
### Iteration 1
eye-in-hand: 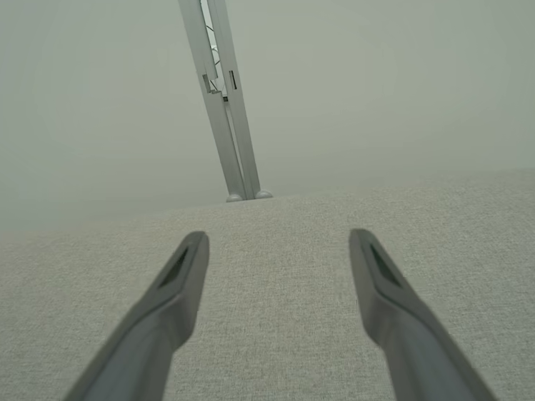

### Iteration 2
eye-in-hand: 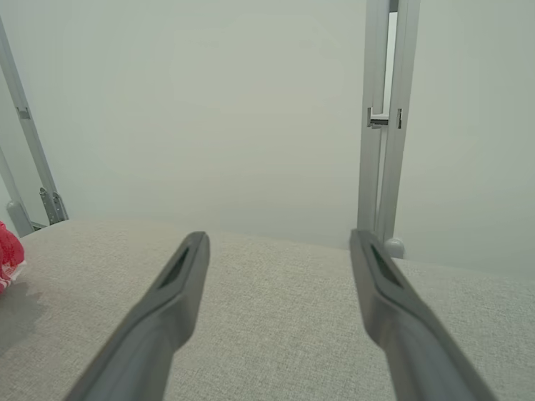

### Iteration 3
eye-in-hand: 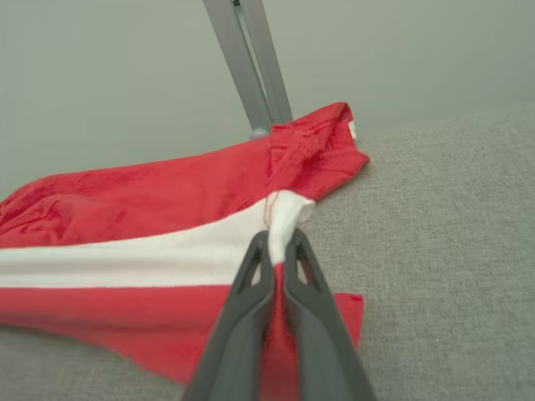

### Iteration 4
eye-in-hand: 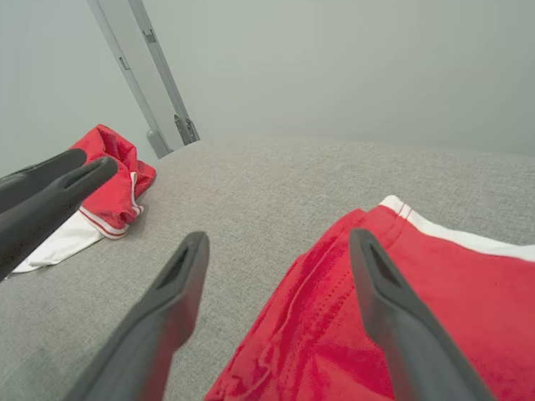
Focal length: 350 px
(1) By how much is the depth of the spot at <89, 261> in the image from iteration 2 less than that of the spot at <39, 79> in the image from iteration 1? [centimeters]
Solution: 25.1 cm.
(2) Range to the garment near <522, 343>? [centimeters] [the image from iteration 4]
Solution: 11.6 cm.
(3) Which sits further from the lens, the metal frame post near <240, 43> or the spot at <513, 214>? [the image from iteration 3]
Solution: The metal frame post near <240, 43>.
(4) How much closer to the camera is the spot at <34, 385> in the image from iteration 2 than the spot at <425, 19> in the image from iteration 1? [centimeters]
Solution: 32.0 cm.
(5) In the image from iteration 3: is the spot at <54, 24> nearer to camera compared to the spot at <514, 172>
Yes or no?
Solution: No.
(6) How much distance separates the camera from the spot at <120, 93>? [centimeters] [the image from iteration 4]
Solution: 102.2 cm.
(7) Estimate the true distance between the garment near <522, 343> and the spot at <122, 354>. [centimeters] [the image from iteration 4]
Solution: 12.5 cm.
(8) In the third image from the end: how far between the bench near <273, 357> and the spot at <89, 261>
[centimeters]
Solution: 30.5 cm.
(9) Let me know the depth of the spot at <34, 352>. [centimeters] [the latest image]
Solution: 27.2 cm.
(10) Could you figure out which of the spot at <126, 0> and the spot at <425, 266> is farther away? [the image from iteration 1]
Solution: The spot at <126, 0>.
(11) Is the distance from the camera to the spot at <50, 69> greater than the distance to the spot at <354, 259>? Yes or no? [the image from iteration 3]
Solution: Yes.
